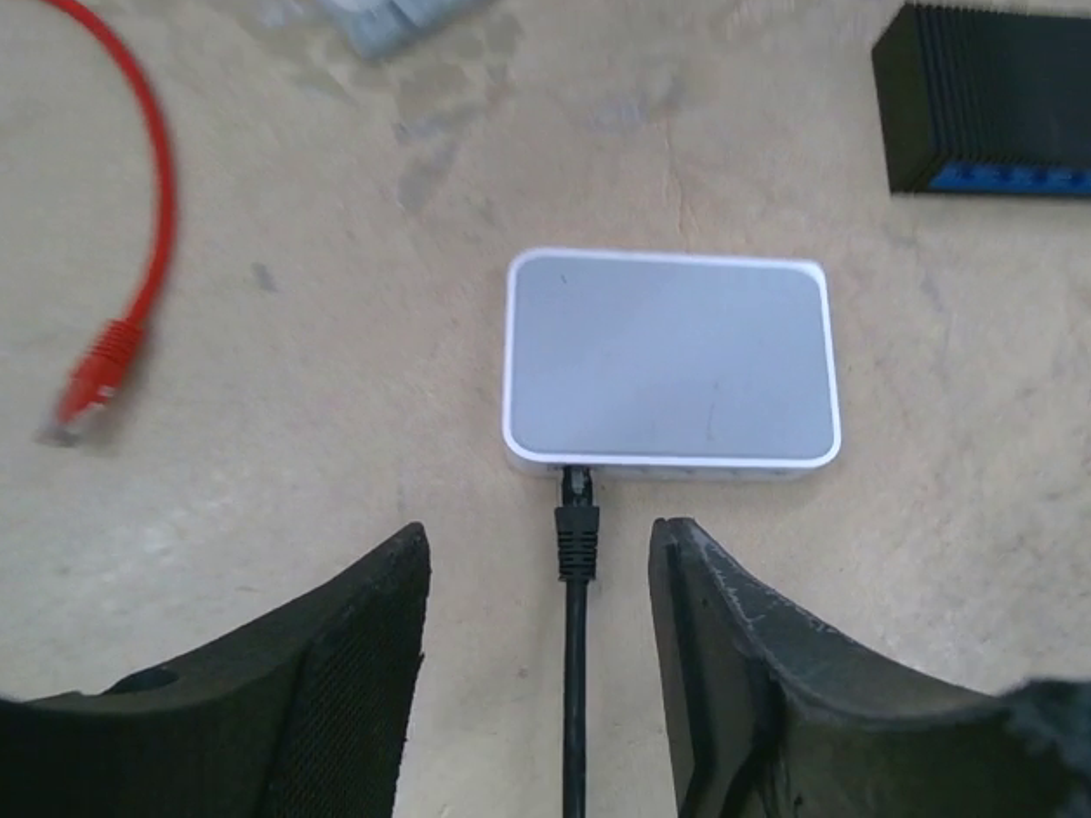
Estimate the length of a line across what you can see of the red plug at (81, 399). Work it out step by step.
Physical size: about 4.4 cm
Endpoints: (51, 443), (134, 326)
Size in pixels = sqrt((134 - 51)^2 + (443 - 326)^2) = 143 px
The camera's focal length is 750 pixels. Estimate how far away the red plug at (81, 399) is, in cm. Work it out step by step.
Distance from the camera = focal length * physical size / size in pixels = 750 * 4.4 / 143 = 23.1 cm
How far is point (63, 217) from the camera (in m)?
0.248
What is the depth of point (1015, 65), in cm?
26.9
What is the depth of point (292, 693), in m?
0.075
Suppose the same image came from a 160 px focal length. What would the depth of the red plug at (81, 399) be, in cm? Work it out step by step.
Distance from the camera = focal length * physical size / size in pixels = 160 * 4.4 / 143 = 4.9 cm
